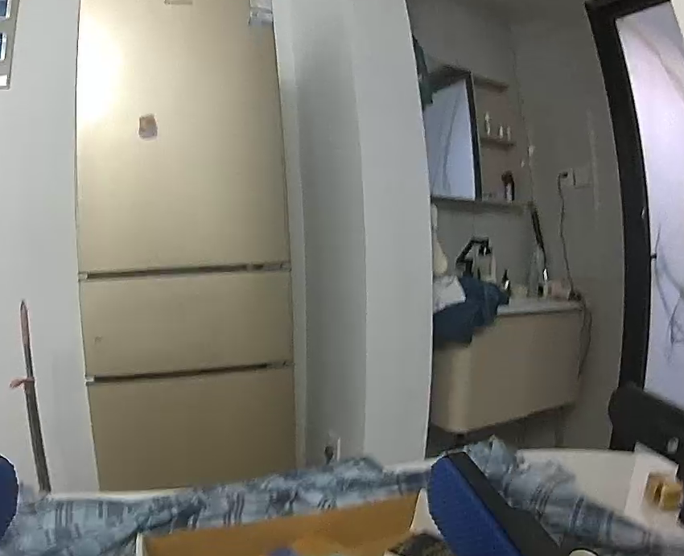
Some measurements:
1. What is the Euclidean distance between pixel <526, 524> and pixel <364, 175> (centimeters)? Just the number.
139.1
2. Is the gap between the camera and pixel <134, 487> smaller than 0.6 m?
No
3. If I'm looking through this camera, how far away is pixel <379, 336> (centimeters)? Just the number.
145.6
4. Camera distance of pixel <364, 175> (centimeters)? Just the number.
143.0
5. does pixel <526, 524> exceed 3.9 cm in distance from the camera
Yes
